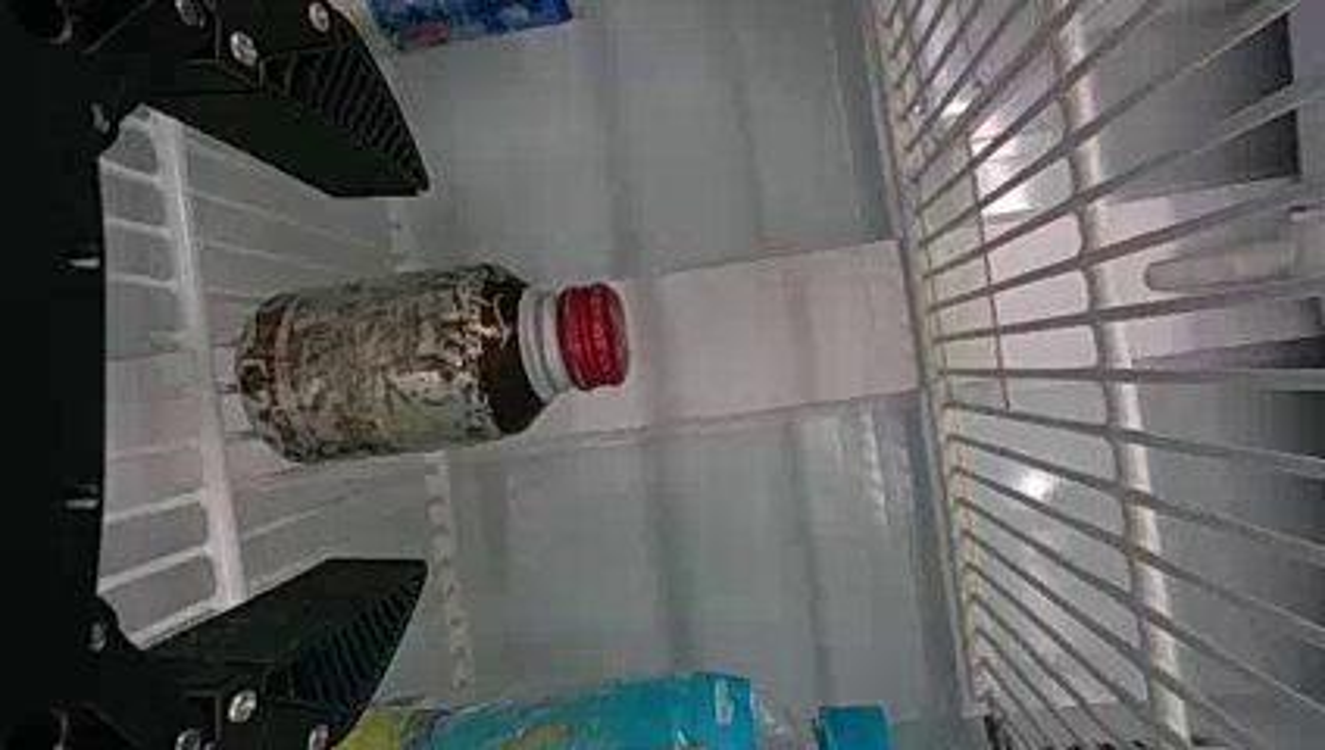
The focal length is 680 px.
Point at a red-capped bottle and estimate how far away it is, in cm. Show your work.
Position in the image: (410, 364)
Opposite edges: (420, 272), (445, 445)
Apparent span = √((445 - 420)² + (445 - 272)²) = 175 px
True span ≈ 6.0 cm
Depth = focal length · true span / apparent span = 680 · 6.0 / 175 = 23.3 cm
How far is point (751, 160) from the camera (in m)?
0.386
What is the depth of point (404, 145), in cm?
16.6
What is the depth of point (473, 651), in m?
0.393
